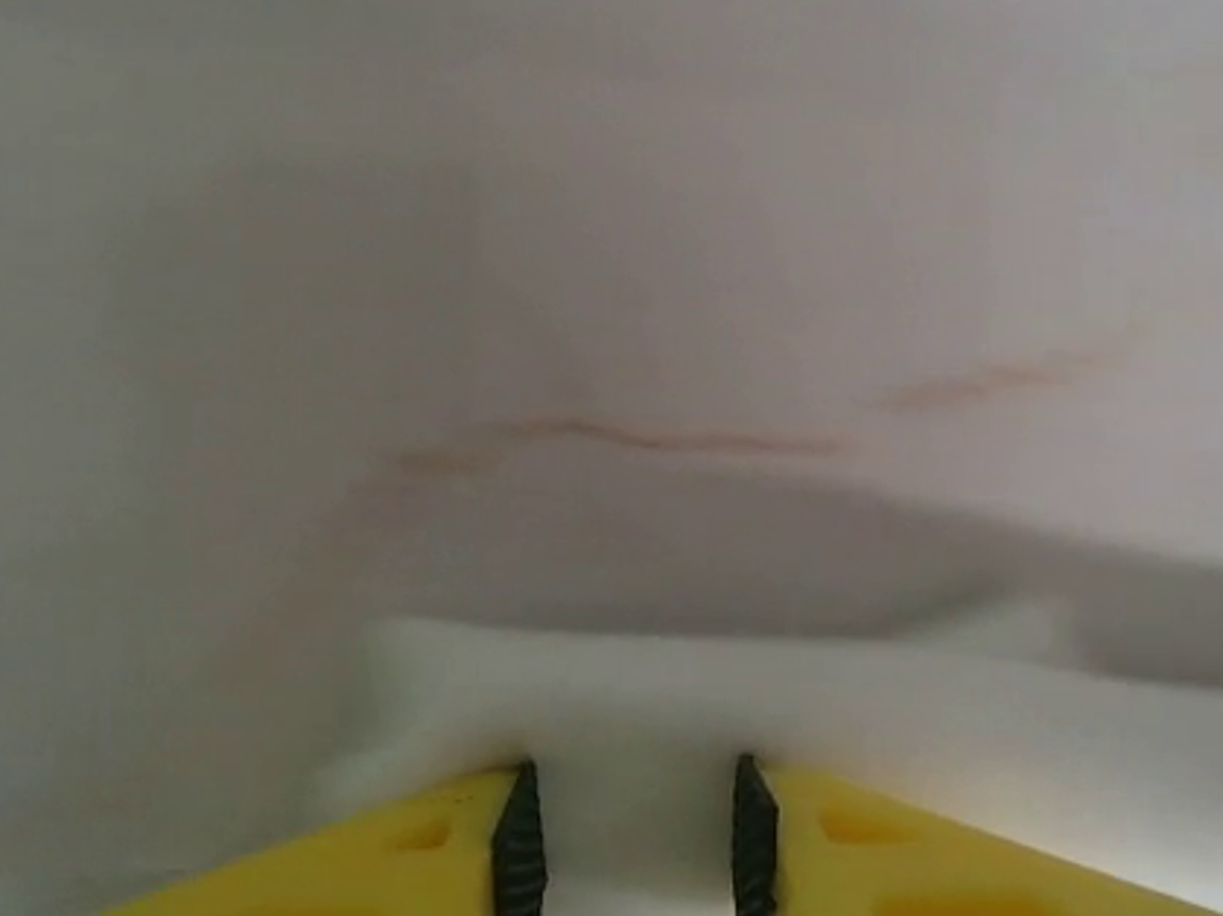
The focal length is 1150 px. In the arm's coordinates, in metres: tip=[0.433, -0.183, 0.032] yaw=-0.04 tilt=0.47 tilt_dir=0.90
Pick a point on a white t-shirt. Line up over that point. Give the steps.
White t-shirt: at (906, 710)
Going straight down, the gripper lands at: (597, 775)
Offset right in the picture: about 0.032 m
Offset up in the picture: about 0.002 m
Picture right, in the arm's axes = (cos(yaw), sin(yaw)) = (cos(-0.04), sin(-0.04)) = (0.999, -0.040)
Picture up, in the arm's axes = (-sin(yaw), cos(yaw)) = (0.040, 0.999)
Move = offset right * picture right + offset up * picture up = 0.032 * (0.999, -0.040) + 0.002 * (0.040, 0.999) = (0.032, 0.001) m
Target = tip + move = (0.433, -0.183) + (0.032, 0.001) = (0.465, -0.182) m
Length of the move = sqrt(0.032^2 + 0.001^2) = 0.032 m
Already lined up (within 0.02 m)? 0.032 >= 0.02, so no
